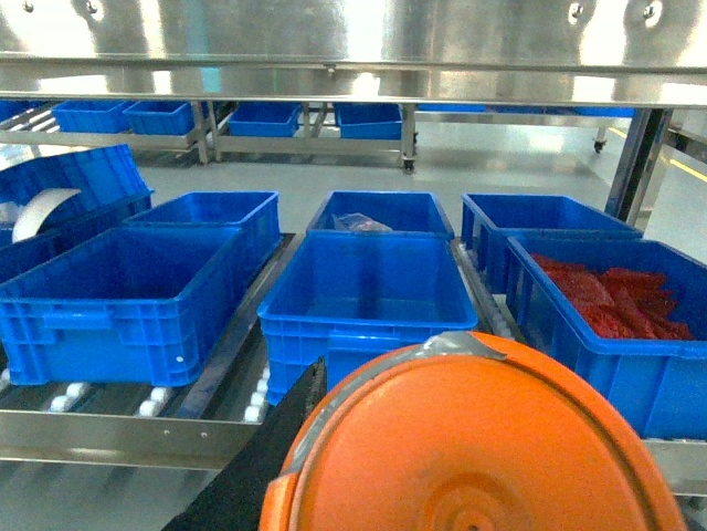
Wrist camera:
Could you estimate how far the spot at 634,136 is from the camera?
1157 mm or so.

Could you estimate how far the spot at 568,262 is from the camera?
1022 mm or so.

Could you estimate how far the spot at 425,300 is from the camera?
1051 mm or so.

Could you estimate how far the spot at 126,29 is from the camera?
381 mm or so.

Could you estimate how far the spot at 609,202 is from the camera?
1285 mm or so.

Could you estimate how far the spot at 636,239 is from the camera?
1021 mm or so.

